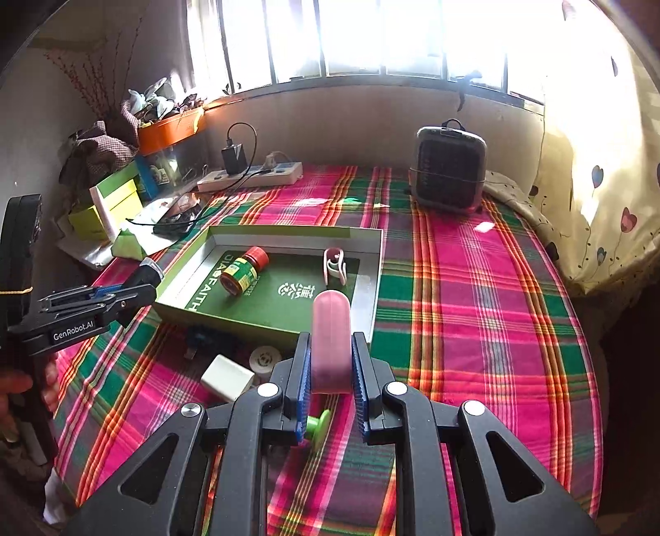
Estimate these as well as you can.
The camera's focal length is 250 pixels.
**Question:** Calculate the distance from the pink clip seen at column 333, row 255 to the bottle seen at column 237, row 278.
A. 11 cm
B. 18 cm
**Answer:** A

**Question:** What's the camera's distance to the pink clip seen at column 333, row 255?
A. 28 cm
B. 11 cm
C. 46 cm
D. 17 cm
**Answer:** A

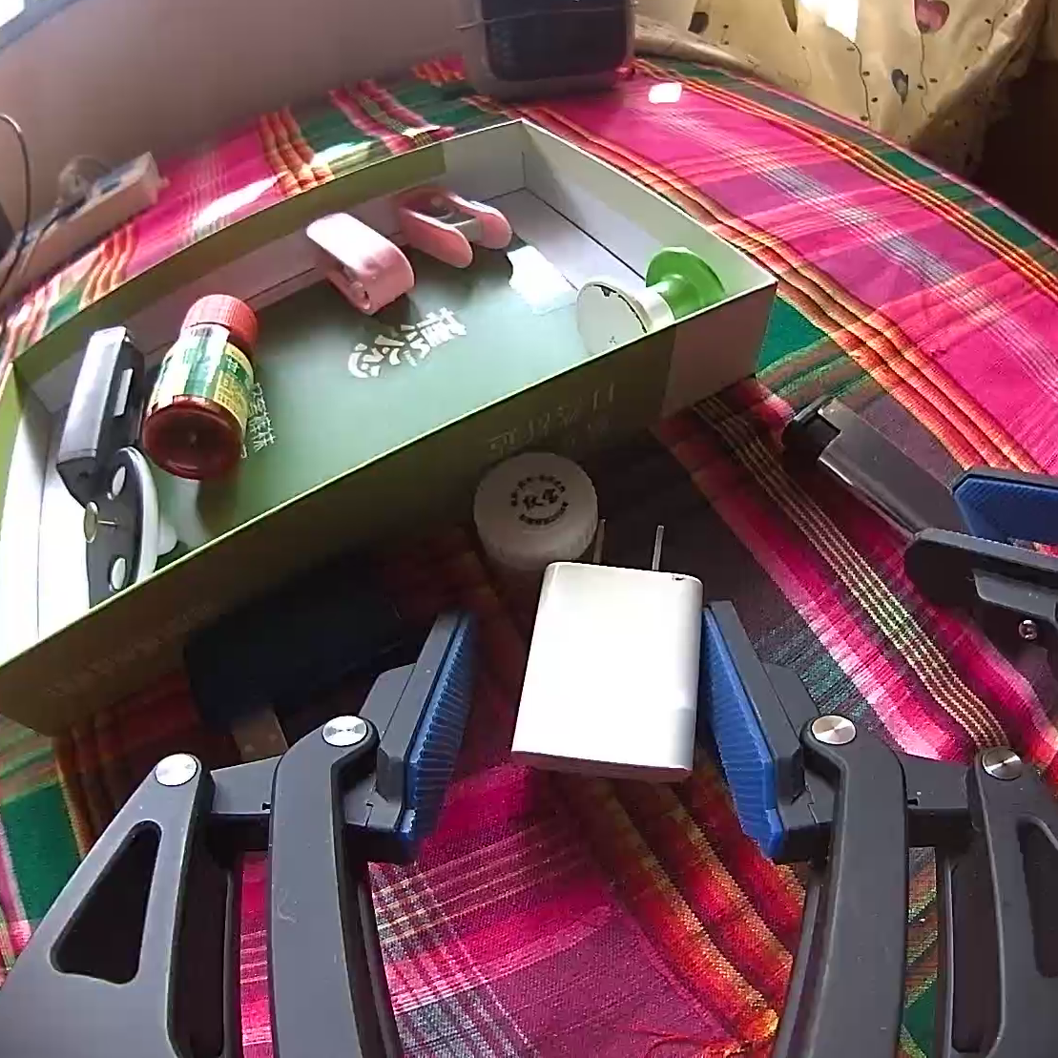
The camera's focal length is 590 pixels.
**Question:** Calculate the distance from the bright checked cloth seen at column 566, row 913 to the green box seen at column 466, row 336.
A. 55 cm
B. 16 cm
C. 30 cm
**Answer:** B

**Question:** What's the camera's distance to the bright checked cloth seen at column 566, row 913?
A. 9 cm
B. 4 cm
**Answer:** A

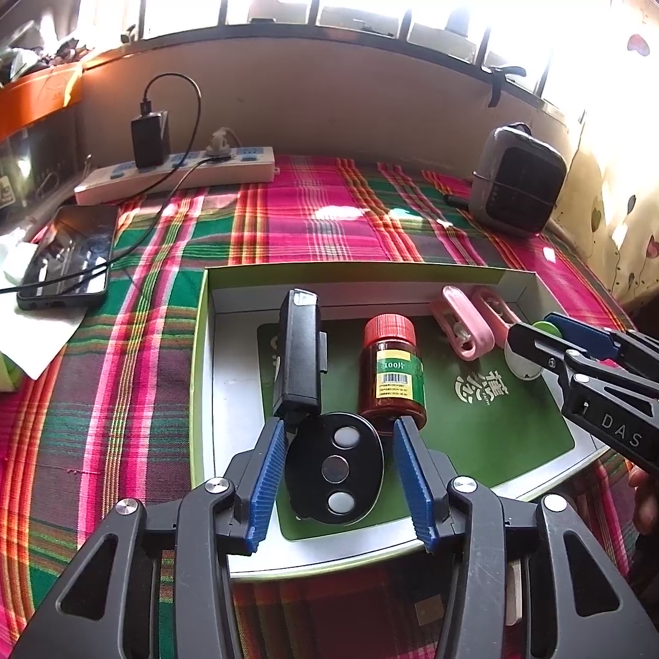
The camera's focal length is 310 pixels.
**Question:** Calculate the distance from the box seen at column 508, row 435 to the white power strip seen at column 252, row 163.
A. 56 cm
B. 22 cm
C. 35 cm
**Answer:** C

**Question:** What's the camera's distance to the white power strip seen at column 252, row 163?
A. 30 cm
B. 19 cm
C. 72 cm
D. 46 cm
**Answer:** A

